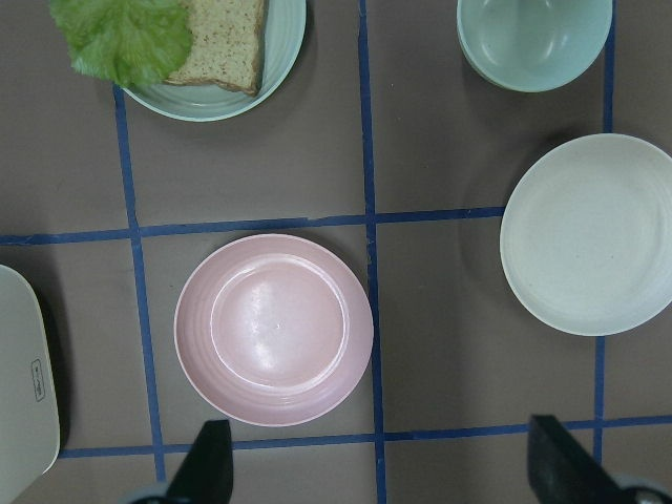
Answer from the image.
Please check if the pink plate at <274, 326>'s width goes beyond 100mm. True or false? true
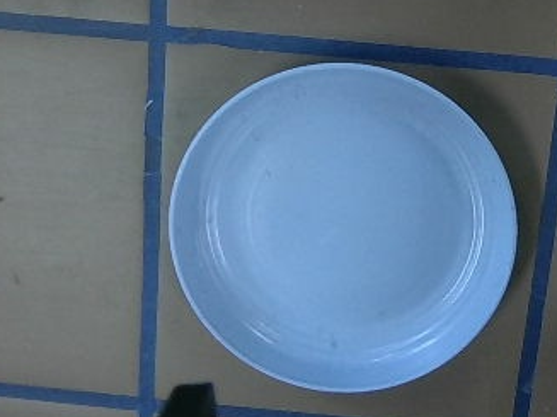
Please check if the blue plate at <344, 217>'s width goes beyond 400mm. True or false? false
